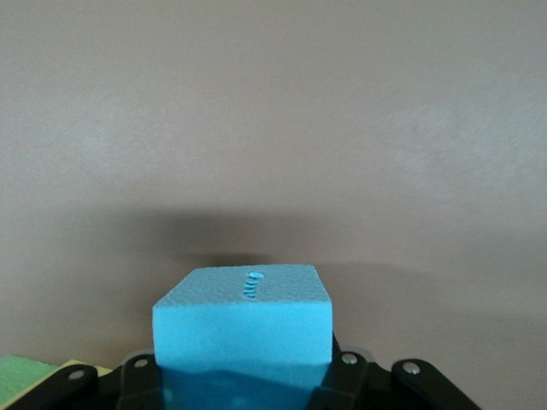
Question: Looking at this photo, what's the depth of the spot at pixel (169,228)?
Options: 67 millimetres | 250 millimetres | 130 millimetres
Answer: 250 millimetres

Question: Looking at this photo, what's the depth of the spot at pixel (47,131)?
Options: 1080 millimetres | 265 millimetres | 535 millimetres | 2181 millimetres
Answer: 265 millimetres

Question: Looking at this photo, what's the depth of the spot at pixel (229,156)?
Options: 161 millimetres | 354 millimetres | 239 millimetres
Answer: 239 millimetres

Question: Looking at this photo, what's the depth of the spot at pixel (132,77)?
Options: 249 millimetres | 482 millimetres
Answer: 249 millimetres

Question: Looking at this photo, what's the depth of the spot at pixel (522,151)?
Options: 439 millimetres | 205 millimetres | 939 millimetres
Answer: 205 millimetres

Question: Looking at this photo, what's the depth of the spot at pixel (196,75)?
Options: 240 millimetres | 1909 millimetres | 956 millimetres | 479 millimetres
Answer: 240 millimetres

